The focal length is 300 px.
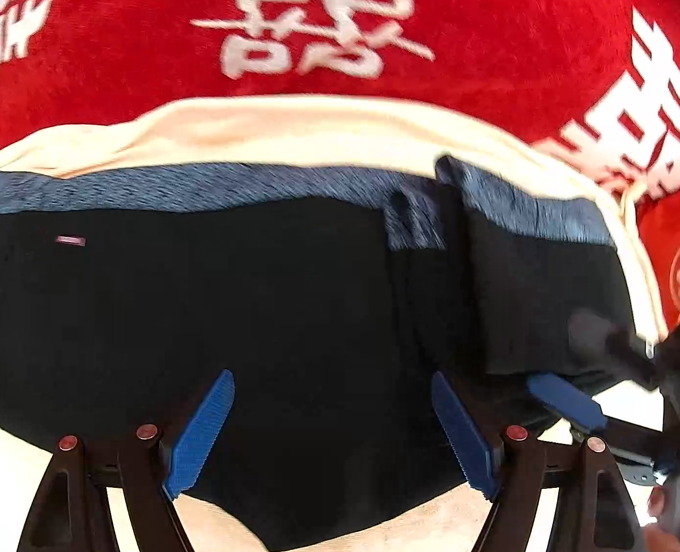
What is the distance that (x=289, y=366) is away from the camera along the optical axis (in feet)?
0.466

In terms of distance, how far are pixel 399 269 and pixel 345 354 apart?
5.8 cm

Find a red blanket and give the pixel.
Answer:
(501, 28)

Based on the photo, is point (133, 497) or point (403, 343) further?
point (403, 343)

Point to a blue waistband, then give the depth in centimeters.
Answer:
[173,191], 16.2 centimeters

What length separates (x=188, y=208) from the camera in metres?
0.165

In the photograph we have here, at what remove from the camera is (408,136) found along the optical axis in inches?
9.02

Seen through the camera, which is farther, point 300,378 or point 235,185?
point 235,185

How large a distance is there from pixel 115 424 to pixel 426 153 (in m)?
0.287

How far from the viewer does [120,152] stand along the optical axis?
0.596ft

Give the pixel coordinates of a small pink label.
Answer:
[70,241]

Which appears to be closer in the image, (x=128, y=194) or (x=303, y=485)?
(x=303, y=485)

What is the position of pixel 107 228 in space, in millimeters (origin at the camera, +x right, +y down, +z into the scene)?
(-144, -31, 146)

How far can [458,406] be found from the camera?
0.279ft

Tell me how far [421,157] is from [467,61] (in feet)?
0.305

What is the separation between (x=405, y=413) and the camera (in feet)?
0.461

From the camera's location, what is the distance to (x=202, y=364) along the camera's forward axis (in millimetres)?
135

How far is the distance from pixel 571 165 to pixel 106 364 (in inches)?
18.97

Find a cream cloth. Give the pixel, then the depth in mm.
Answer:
(280,126), 208 mm

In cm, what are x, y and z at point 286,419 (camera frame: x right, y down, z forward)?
(-2.6, 6.9, 13.1)

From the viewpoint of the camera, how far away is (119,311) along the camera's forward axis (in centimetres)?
13.5
